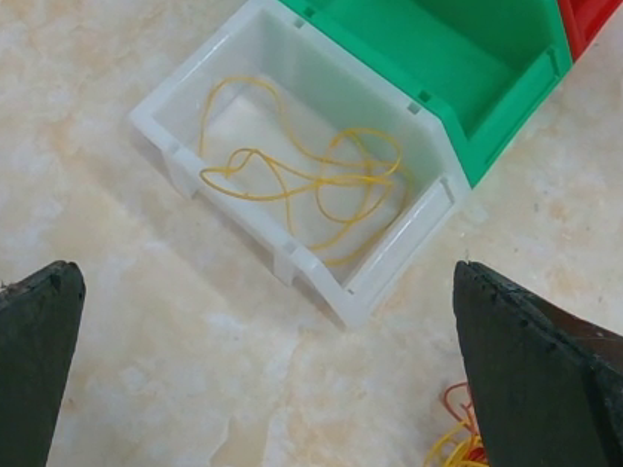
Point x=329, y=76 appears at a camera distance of 406mm.
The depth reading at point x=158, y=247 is 426mm.
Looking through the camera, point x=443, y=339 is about 422mm away.
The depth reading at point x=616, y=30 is 495mm.
